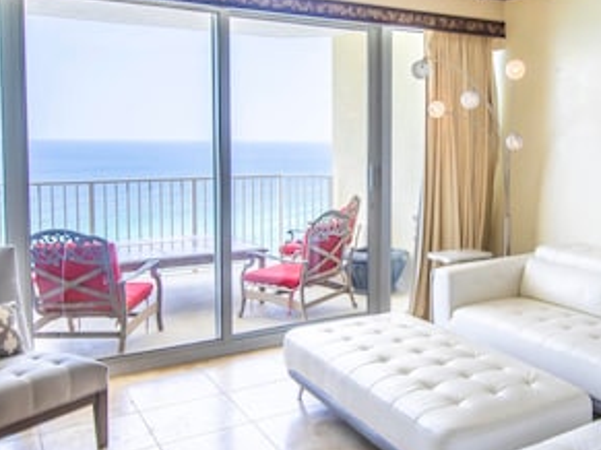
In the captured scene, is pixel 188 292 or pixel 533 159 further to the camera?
pixel 188 292

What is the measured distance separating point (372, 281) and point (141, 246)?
205cm

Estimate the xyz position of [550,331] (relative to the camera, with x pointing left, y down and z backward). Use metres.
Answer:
(-1.32, 0.56, -3.43)

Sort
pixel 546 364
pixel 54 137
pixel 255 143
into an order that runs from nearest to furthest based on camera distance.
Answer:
pixel 546 364 < pixel 54 137 < pixel 255 143

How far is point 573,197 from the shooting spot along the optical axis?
4.52m

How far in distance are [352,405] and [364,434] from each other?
0.45 ft

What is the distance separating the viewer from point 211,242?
464 centimetres

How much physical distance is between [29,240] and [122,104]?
1.15 meters

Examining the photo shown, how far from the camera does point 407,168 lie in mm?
5312

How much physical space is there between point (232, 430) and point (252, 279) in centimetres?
179

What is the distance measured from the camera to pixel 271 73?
16.6 feet

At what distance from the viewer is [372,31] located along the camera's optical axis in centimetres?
490

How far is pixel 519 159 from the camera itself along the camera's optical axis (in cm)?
504

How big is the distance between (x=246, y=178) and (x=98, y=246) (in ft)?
6.10

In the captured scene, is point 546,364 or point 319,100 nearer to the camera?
point 546,364

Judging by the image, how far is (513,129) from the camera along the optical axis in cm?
510

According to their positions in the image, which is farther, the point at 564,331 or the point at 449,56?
the point at 449,56

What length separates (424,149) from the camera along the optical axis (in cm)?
505

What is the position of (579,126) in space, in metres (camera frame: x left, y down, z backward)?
(-1.91, -0.68, -4.44)

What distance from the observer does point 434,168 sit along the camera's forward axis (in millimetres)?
5047

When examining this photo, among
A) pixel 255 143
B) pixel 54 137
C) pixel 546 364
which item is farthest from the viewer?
pixel 255 143

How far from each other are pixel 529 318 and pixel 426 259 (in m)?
1.43

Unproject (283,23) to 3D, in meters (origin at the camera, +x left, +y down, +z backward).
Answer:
(0.09, -1.37, -4.79)
